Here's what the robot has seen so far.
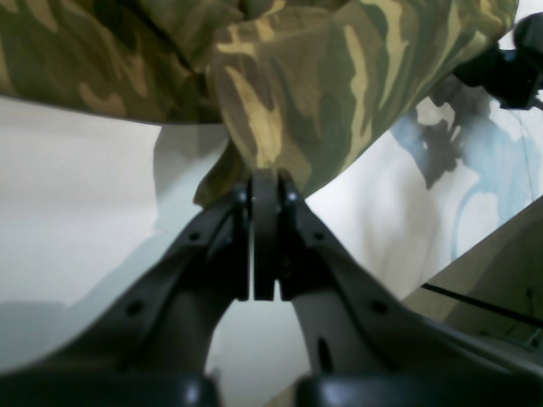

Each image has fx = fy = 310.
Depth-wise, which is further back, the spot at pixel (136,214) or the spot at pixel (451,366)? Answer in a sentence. Of the spot at pixel (136,214) and the spot at pixel (451,366), the more distant from the viewpoint is the spot at pixel (136,214).
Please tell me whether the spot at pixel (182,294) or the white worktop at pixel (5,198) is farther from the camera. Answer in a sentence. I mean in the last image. As for the spot at pixel (182,294) and the white worktop at pixel (5,198), the farther away is the white worktop at pixel (5,198).
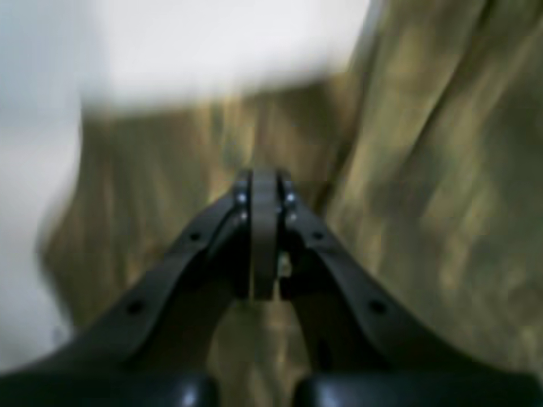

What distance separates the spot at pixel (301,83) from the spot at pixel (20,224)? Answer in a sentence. As the crow flies, the spot at pixel (301,83) to the spot at pixel (20,224) is 192 millimetres.
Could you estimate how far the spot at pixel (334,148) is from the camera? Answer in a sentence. The spot at pixel (334,148) has a depth from the camera of 172 millimetres.
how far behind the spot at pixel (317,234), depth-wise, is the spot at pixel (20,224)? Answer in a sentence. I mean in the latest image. The front-to-back separation from the spot at pixel (317,234) back to the spot at pixel (20,224) is 98 millimetres.
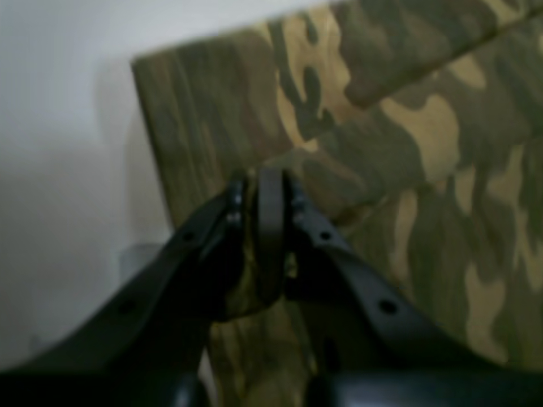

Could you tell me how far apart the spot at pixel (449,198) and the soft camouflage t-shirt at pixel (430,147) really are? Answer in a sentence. The estimated distance from the soft camouflage t-shirt at pixel (430,147) to the spot at pixel (449,198) is 26 millimetres.
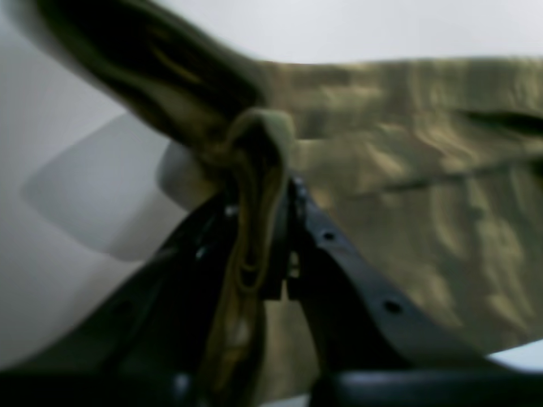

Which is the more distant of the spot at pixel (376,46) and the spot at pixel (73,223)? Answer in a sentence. Between the spot at pixel (376,46) and the spot at pixel (73,223), the one lying at greater depth is the spot at pixel (376,46).
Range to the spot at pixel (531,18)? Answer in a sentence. The camera sees the spot at pixel (531,18) at a depth of 261 millimetres.
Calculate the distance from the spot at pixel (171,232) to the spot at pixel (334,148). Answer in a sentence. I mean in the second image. The real-world distance between the spot at pixel (171,232) and the spot at pixel (334,148) is approximately 106 millimetres.
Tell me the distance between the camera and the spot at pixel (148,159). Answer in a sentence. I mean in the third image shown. Relative to the camera, the spot at pixel (148,159) sits at a depth of 161 millimetres.
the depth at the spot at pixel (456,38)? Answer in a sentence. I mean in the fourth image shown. Measured from the camera, the spot at pixel (456,38) is 242 millimetres away.
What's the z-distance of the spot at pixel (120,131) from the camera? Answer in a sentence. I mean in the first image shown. In camera coordinates, the spot at pixel (120,131) has a depth of 186 millimetres.
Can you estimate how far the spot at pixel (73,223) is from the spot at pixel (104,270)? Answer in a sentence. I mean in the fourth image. The estimated distance from the spot at pixel (73,223) to the spot at pixel (104,270) is 33 millimetres.
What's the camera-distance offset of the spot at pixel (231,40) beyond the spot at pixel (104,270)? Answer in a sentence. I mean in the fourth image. How much farther the spot at pixel (231,40) is than the spot at pixel (104,270) from the camera: 38 millimetres.
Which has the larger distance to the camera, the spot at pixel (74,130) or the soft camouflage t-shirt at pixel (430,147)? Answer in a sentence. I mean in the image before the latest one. Of the pair the spot at pixel (74,130) and the soft camouflage t-shirt at pixel (430,147), the one farther out is the spot at pixel (74,130).
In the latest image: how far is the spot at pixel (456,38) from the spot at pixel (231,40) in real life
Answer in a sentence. distance from the spot at pixel (231,40) to the spot at pixel (456,38) is roughly 174 millimetres
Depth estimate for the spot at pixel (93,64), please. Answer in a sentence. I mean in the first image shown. The spot at pixel (93,64) sits 178 millimetres from the camera.
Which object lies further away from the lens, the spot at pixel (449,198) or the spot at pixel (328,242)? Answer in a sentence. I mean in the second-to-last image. For the spot at pixel (449,198) versus the spot at pixel (328,242), the deeper object is the spot at pixel (449,198).
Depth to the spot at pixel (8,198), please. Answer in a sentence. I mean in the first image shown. Along the camera's viewing axis, the spot at pixel (8,198) is 166 millimetres out.
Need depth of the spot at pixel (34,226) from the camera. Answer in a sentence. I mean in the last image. The z-distance from the camera to the spot at pixel (34,226) is 169 millimetres.
